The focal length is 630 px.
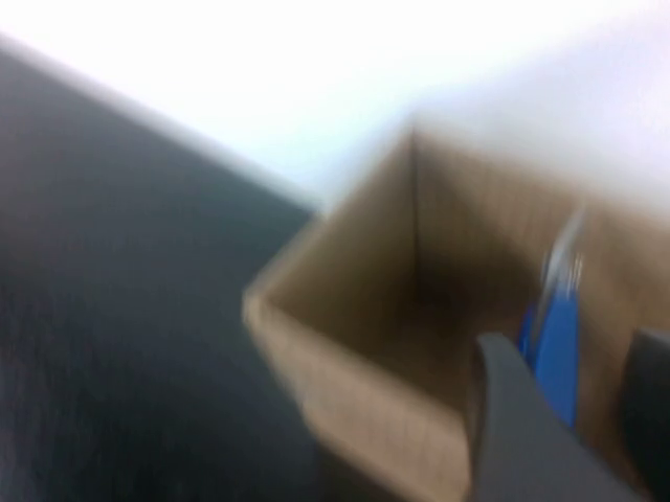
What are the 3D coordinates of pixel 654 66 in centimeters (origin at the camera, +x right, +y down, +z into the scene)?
(11.6, -6.8, 22.4)

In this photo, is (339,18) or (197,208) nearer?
(339,18)

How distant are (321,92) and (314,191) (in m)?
0.086

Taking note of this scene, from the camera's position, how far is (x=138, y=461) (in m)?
0.308

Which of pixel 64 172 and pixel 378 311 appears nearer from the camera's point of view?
pixel 378 311

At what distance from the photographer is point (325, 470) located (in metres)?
0.301

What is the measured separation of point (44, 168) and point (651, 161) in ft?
1.242

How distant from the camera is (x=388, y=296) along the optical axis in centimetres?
32.4

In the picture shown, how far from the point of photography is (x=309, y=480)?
0.298 meters

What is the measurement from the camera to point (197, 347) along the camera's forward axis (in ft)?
1.136

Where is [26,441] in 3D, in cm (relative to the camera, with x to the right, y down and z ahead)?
(-15.0, 9.2, 31.8)

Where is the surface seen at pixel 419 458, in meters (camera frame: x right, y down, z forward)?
(0.038, 0.082, 0.259)

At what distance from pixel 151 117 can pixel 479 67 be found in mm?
285

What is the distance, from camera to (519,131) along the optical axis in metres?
0.278

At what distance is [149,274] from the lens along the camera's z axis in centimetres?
38.0

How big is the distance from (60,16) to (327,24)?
26.4 centimetres

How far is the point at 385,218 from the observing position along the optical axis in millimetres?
279

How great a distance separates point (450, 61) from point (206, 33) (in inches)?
6.33

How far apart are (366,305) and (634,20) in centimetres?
16.2

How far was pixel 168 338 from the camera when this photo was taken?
1.150ft

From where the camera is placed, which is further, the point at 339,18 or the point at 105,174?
the point at 105,174
